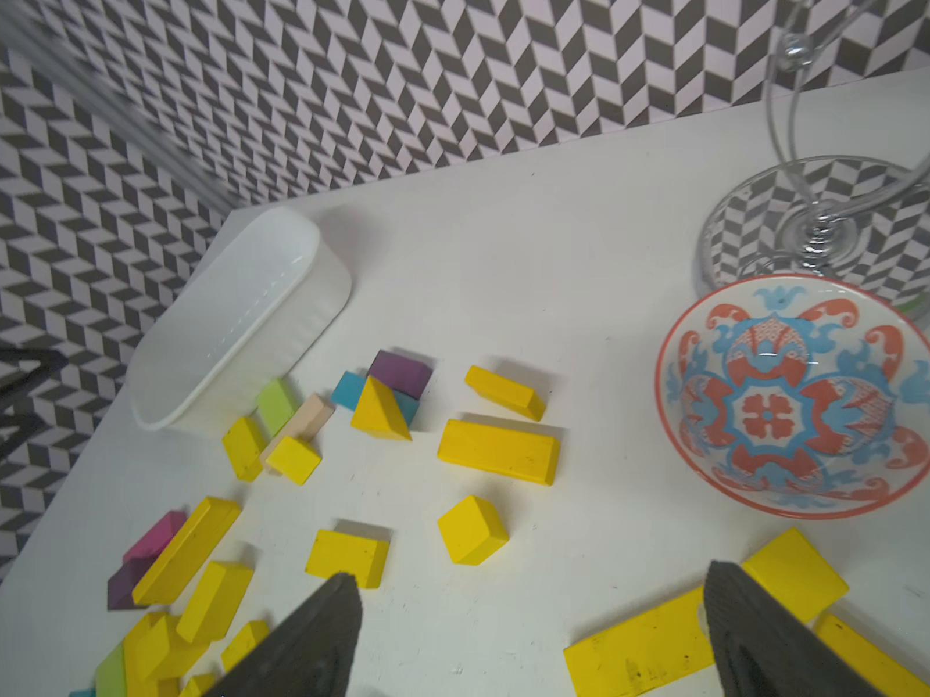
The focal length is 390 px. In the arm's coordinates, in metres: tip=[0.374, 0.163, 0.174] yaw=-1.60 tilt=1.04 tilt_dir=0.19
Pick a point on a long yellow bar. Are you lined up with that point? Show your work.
Long yellow bar: pixel (640, 649)
Spot straight below the gripper: (606, 601)
Gap right in the image ≈ 0.016 m
Gap up in the image ≈ -0.021 m
Image right, in the arm's axes = (cos(yaw), sin(yaw)) = (cos(-1.60), sin(-1.60)) = (-0.029, -1.000)
Image up, in the arm's axes = (-sin(yaw), cos(yaw)) = (1.000, -0.029)
Move = gap right * image right + gap up * image up = 0.016 * (-0.029, -1.000) + (-0.021) * (1.000, -0.029) = (-0.021, -0.015) m
Target = tip + move = (0.374, 0.163) + (-0.021, -0.015) = (0.353, 0.148) m
Distance to move = sqrt((-0.021)^2 + (-0.015)^2) = 0.026 m
Lined up (within 0.02 m)? 0.026 >= 0.02, so no
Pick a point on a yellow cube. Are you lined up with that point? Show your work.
Yellow cube: pixel (472, 530)
Spot straight below the gripper: (606, 601)
Gap right in the image ≈ -0.077 m
Gap up in the image ≈ 0.036 m
Image right, in the arm's axes = (cos(yaw), sin(yaw)) = (cos(-1.60), sin(-1.60)) = (-0.029, -1.000)
Image up, in the arm's axes = (-sin(yaw), cos(yaw)) = (1.000, -0.029)
Move = gap right * image right + gap up * image up = -0.077 * (-0.029, -1.000) + 0.036 * (1.000, -0.029) = (0.038, 0.076) m
Target = tip + move = (0.374, 0.163) + (0.038, 0.076) = (0.412, 0.239) m
Distance to move = sqrt(0.038^2 + 0.076^2) = 0.085 m
Lined up (within 0.02 m)? 0.085 >= 0.02, so no
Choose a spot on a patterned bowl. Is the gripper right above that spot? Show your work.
Patterned bowl: pixel (802, 398)
Spot straight below the gripper: (606, 601)
Gap right in the image ≈ 0.125 m
Gap up in the image ≈ 0.098 m
Image right, in the arm's axes = (cos(yaw), sin(yaw)) = (cos(-1.60), sin(-1.60)) = (-0.029, -1.000)
Image up, in the arm's axes = (-sin(yaw), cos(yaw)) = (1.000, -0.029)
Move = gap right * image right + gap up * image up = 0.125 * (-0.029, -1.000) + 0.098 * (1.000, -0.029) = (0.094, -0.128) m
Target = tip + move = (0.374, 0.163) + (0.094, -0.128) = (0.468, 0.035) m
Distance to move = sqrt(0.094^2 + (-0.128)^2) = 0.159 m
Lined up (within 0.02 m)? 0.159 >= 0.02, so no
